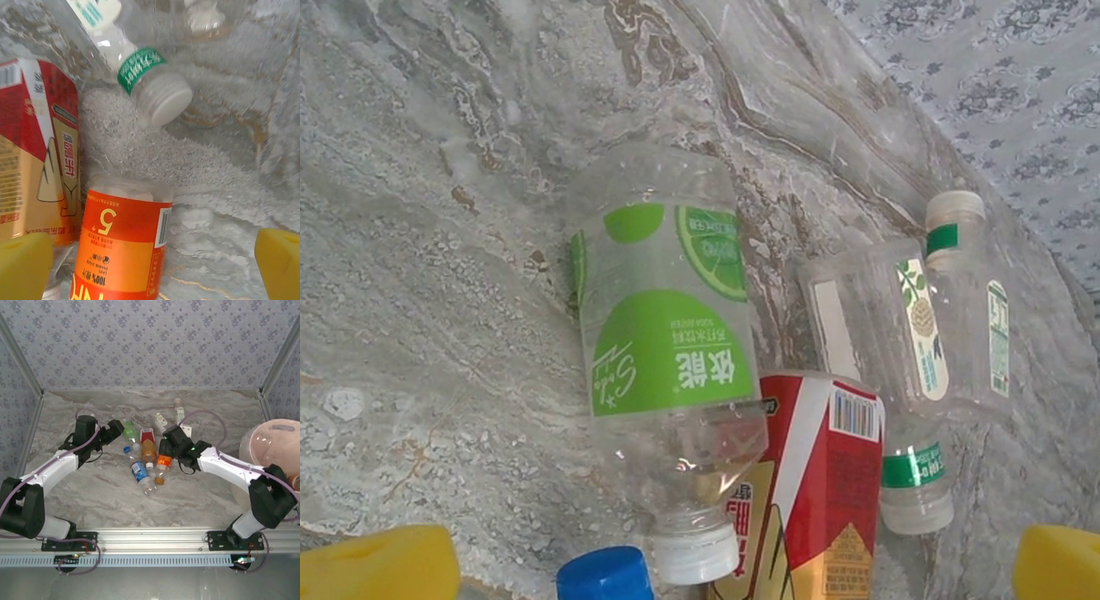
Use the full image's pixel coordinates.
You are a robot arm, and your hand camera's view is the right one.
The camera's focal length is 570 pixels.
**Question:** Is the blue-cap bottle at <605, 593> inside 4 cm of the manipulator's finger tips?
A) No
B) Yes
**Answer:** A

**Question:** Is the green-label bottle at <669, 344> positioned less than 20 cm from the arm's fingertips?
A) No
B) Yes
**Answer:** B

